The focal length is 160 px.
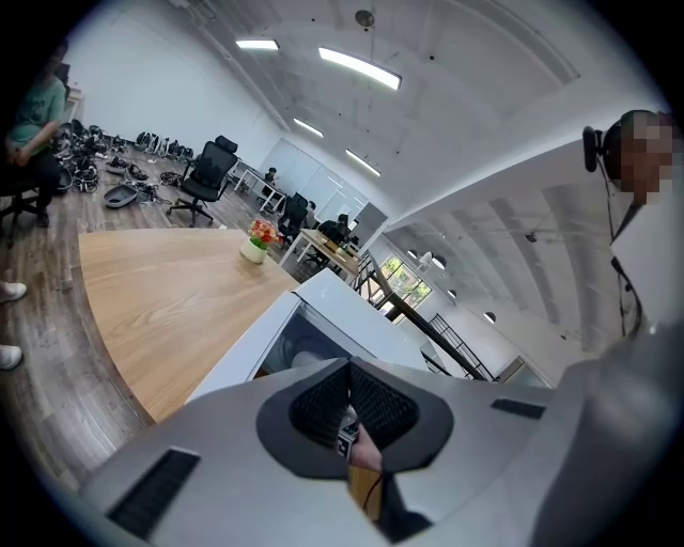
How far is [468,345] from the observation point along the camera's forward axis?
4.82 metres

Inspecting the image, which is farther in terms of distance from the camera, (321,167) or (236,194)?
(321,167)

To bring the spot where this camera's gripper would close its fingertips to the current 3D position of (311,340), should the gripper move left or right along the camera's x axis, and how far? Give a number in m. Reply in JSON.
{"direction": "left", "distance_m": 0.118}

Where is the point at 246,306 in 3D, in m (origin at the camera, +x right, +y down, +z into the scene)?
(-0.329, 0.104, 0.490)

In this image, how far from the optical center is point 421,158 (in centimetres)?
297.8

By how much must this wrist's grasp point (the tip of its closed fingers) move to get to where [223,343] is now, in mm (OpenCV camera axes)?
(-312, 120, 225)

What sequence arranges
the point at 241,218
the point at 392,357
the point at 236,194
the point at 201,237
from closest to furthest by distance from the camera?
1. the point at 392,357
2. the point at 201,237
3. the point at 241,218
4. the point at 236,194

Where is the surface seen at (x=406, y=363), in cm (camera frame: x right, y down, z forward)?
(15.3, 21.8, 35.3)

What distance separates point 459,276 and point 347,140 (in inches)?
248.89

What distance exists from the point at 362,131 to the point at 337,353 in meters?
5.15

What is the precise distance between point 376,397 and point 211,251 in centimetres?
73.9

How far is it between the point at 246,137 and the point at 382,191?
468.2 centimetres

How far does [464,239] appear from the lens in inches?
159.27

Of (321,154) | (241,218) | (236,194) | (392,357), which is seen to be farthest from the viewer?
(321,154)

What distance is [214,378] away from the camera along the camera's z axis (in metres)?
0.09

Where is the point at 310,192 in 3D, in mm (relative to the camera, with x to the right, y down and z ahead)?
(-1087, -2668, 4812)

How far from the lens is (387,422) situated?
0.07 meters

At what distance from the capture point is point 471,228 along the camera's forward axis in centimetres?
343.2

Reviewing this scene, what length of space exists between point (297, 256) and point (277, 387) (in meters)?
3.49

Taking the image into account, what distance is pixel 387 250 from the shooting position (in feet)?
18.14

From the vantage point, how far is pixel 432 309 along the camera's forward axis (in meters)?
5.73

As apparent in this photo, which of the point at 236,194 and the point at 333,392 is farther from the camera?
the point at 236,194

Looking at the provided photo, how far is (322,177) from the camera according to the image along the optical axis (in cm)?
468.5

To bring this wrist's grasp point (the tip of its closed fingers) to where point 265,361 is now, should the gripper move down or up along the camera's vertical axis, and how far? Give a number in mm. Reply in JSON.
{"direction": "down", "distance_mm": 159}

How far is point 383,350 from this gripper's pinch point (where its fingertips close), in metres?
0.26

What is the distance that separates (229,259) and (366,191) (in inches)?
197.73

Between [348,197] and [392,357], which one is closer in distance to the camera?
[392,357]
